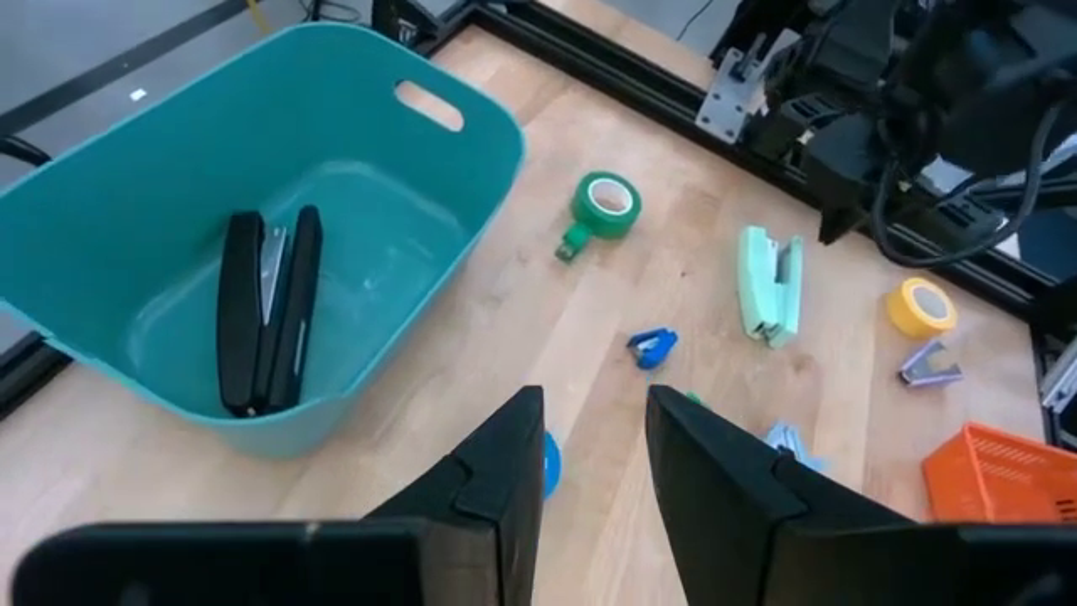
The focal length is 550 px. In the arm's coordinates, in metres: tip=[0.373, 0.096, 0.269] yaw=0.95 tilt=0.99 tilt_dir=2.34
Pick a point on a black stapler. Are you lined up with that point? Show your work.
Black stapler: at (270, 312)
Spot straight below the gripper: (439, 592)
Gap right in the image ≈ -0.131 m
Gap up in the image ≈ 0.154 m
Image right, in the arm's axes = (cos(yaw), sin(yaw)) = (cos(0.95), sin(0.95)) = (0.582, 0.813)
Image up, in the arm's axes = (-sin(yaw), cos(yaw)) = (-0.813, 0.582)
Move = gap right × image right + gap up × image up = -0.131 × (0.582, 0.813) + 0.154 × (-0.813, 0.582) = (-0.201, -0.017) m
New position = tip + move = (0.373, 0.096) + (-0.201, -0.017) = (0.172, 0.079) m
Length of the move = √((-0.201)² + (-0.017)²) = 0.202 m
Lined up (within 0.02 m)? 0.202 ≥ 0.02, so no
